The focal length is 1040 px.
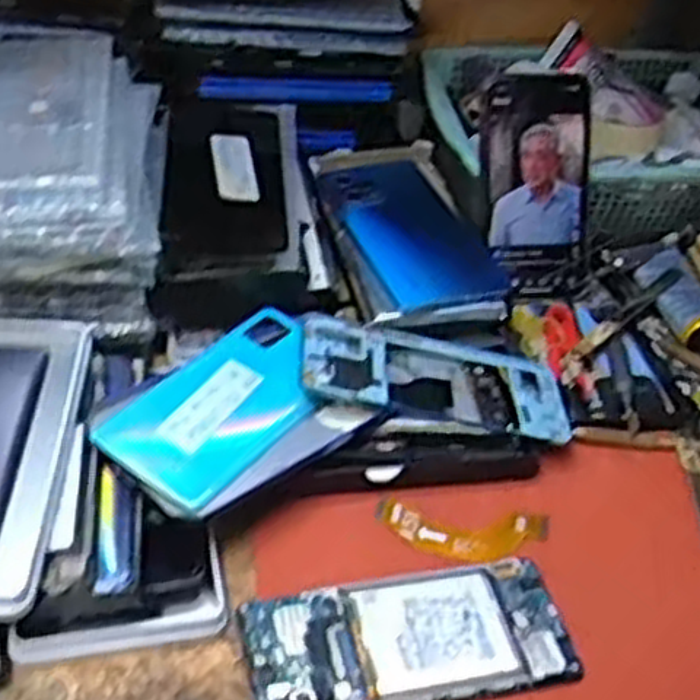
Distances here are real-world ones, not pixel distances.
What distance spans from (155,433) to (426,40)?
17.34 inches

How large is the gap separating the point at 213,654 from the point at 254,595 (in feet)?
0.142

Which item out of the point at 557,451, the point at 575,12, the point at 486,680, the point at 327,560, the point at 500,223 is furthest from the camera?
the point at 575,12

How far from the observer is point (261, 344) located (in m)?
0.604

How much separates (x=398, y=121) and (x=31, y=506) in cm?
46.8

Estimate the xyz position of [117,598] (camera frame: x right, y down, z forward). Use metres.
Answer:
(-0.107, 0.114, 0.475)

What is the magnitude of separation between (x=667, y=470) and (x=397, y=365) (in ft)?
0.542

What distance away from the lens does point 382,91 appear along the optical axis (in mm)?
739

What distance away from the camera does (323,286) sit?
0.651m

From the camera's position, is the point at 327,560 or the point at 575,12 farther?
the point at 575,12

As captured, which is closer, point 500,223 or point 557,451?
point 557,451

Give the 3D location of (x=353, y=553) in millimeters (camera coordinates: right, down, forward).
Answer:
(2, 106, 537)

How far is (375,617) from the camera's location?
1.644 feet

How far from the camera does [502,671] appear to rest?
0.486 m

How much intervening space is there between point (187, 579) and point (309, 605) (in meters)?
0.061

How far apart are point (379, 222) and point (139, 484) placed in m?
0.271

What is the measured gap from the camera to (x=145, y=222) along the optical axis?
565 mm

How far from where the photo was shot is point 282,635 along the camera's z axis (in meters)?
0.486

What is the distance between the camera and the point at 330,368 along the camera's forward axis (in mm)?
582

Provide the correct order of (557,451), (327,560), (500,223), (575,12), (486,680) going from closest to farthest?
(486,680)
(327,560)
(557,451)
(500,223)
(575,12)

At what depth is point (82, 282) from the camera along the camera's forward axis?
0.573 meters

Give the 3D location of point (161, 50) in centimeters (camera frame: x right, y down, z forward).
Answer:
(-12.7, -20.1, 69.5)

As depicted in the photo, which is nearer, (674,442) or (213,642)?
(213,642)
